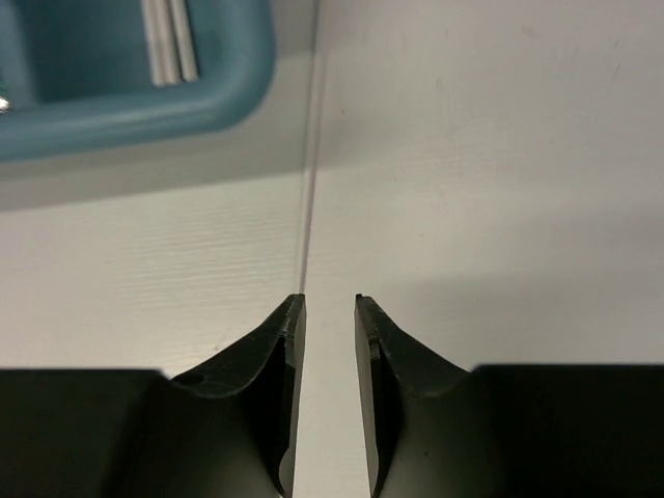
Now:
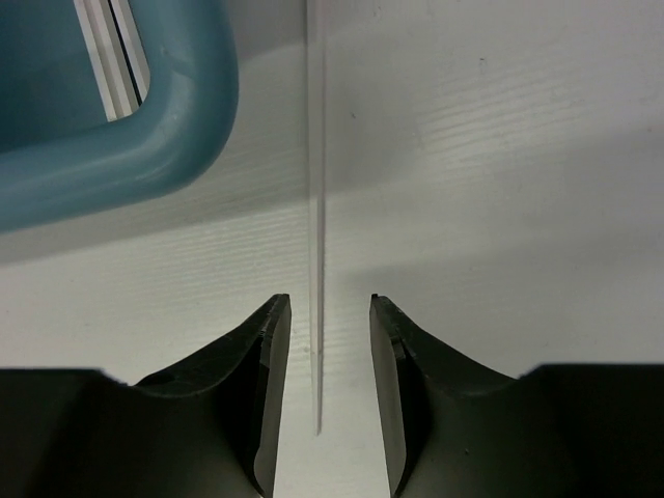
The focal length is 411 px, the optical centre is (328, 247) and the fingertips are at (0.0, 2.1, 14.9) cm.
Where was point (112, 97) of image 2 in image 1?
[162, 77]
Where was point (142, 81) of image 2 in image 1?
[186, 68]
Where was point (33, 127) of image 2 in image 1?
[104, 86]
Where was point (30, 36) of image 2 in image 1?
[109, 27]
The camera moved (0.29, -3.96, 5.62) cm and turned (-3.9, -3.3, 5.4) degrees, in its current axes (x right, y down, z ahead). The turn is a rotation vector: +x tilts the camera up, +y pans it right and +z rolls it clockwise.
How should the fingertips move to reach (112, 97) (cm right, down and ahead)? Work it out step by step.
Same point in image 1: (162, 77)
Lens distortion: small
With the camera's turn undone = (162, 77) rotated by (3.9, 3.3, -5.4) degrees = (168, 63)
Disparity in x = 168 − 112 = 56 px
Pixels from centre = 168 − 328 = -160 px
Depth = (focal length × move right − pixels from centre × move ahead) ÷ disparity = (411 × 0.29 − (-160) × 5.62) ÷ 56 = (119.19 − (-899.2)) ÷ 56 = 1018.39 ÷ 56 = 18.2 cm
Right of the camera ≈ -9.7 cm
Down from the camera ≈ -6.8 cm
Offset = (right, down, depth) − fingertips = (-9.7, -6.8, 18.2) − (0.0, 2.1, 14.9) = (-9.7, -8.9, 3.3) cm
Between the fingers? no
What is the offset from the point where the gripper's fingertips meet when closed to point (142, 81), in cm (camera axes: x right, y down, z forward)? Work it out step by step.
Same point in image 1: (186, 68)
Lens distortion: small
With the camera's turn undone = (186, 68) rotated by (3.9, 3.3, -5.4) degrees = (190, 51)
Disparity in x = 190 − 142 = 48 px
Pixels from centre = 190 − 328 = -138 px
Depth = (focal length × move right − pixels from centre × move ahead) ÷ disparity = (411 × 0.29 − (-138) × 5.62) ÷ 48 = (119.19 − (-775.56)) ÷ 48 = 894.75 ÷ 48 = 18.6 cm
Right of the camera = (x − centre x) × depth ÷ focal length = (142 − 328) × 18.6 ÷ 411 = -8.4 cm
Down from the camera = (y − centre y) × depth ÷ focal length = (81 − 247) × 18.6 ÷ 411 = -7.5 cm
Offset = (right, down, depth) − fingertips = (-8.4, -7.5, 18.6) − (0.0, 2.1, 14.9) = (-8.4, -9.6, 3.7) cm
Between the fingers? no
